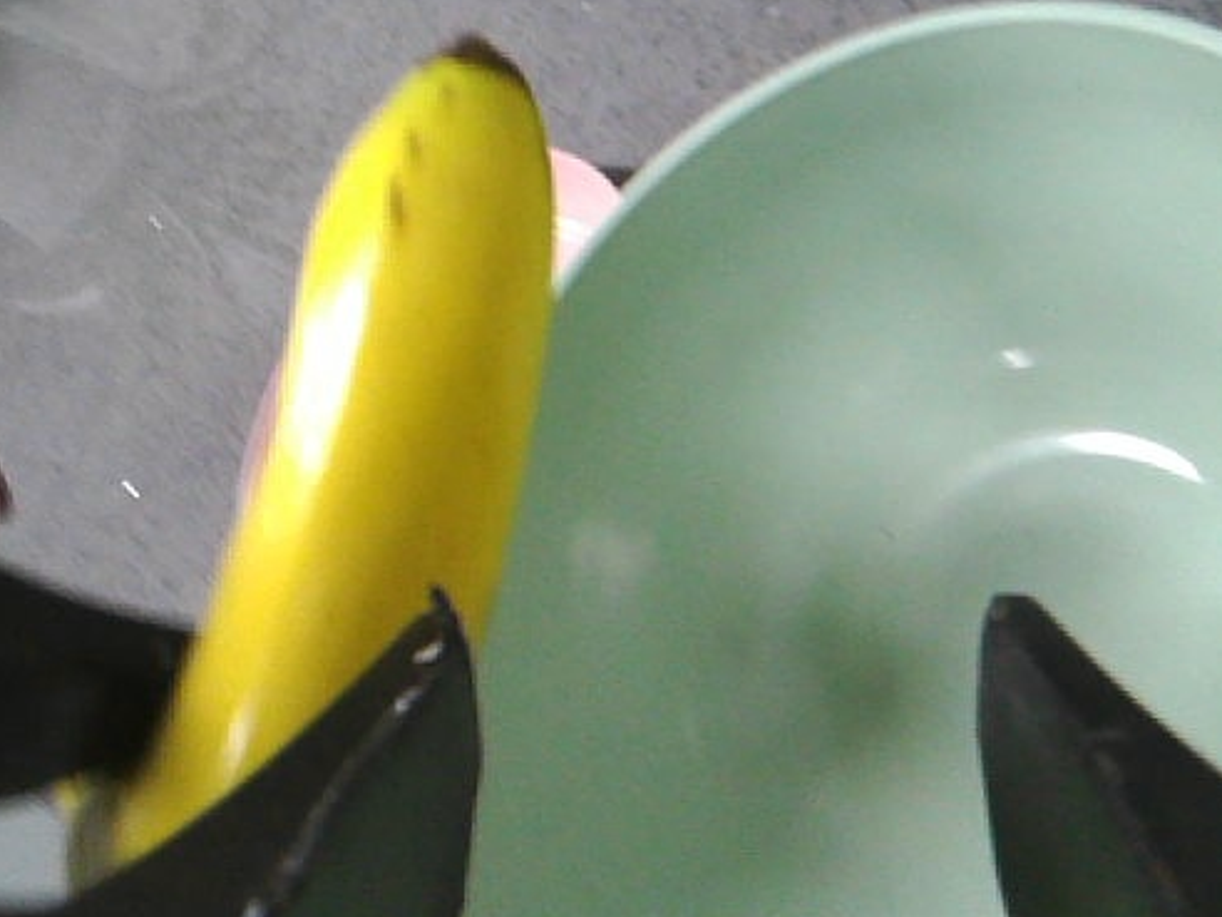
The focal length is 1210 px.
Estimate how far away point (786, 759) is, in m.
0.27
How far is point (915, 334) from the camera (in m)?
0.27
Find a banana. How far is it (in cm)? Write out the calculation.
Position in the image: (383, 498)
Endpoints: (274, 443), (508, 526)
Span in pixels = √((508 - 274)² + (526 - 443)²) = 248 px
Real span ≈ 3.6 cm
Distance = focal length · real span / span in pixels = 1210 · 3.6 / 248 = 17.6 cm
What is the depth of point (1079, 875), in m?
0.09
